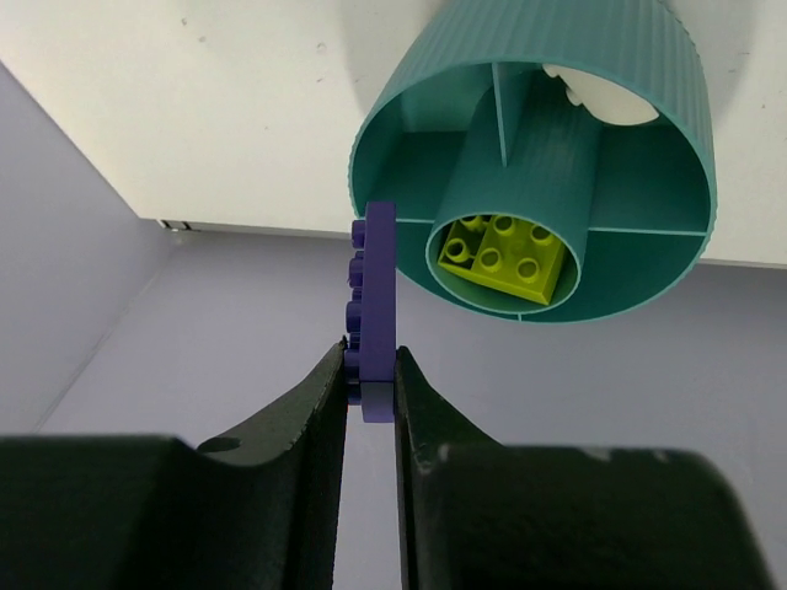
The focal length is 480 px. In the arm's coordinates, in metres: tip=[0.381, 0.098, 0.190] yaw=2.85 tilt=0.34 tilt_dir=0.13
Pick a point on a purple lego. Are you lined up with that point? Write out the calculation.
Purple lego: at (370, 355)
Going straight down, the gripper lands at: (485, 69)
Offset right in the picture: about 0.003 m
Offset up in the picture: about 0.018 m (as if seen from straight overhead; perspective puts the point's pixel below the landing spot)
Picture right, in the arm's axes = (cos(yaw), sin(yaw)) = (cos(2.85), sin(2.85)) = (-0.958, 0.287)
Picture up, in the arm's axes = (-sin(yaw), cos(yaw)) = (-0.287, -0.958)
Move = offset right * picture right + offset up * picture up = 0.003 * (-0.958, 0.287) + 0.018 * (-0.287, -0.958) = (-0.008, -0.016) m
New position = tip + move = (0.381, 0.098) + (-0.008, -0.016) = (0.373, 0.082) m
Length of the move = sqrt((-0.008)^2 + (-0.016)^2) = 0.018 m
Lined up (within 0.02 m)? 0.018 < 0.02, so yes
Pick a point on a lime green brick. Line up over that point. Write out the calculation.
Lime green brick: at (507, 255)
Going straight down, the gripper lands at: (485, 69)
Offset right in the picture: about 0.032 m
Offset up in the picture: about -0.025 m
Picture right, in the arm's axes = (cos(yaw), sin(yaw)) = (cos(2.85), sin(2.85)) = (-0.958, 0.287)
Picture up, in the arm's axes = (-sin(yaw), cos(yaw)) = (-0.287, -0.958)
Move = offset right * picture right + offset up * picture up = 0.032 * (-0.958, 0.287) + (-0.025) * (-0.287, -0.958) = (-0.023, 0.033) m
New position = tip + move = (0.381, 0.098) + (-0.023, 0.033) = (0.358, 0.131) m
Length of the move = sqrt((-0.023)^2 + 0.033^2) = 0.040 m
Already lined up (within 0.02 m)? 0.040 >= 0.02, so no
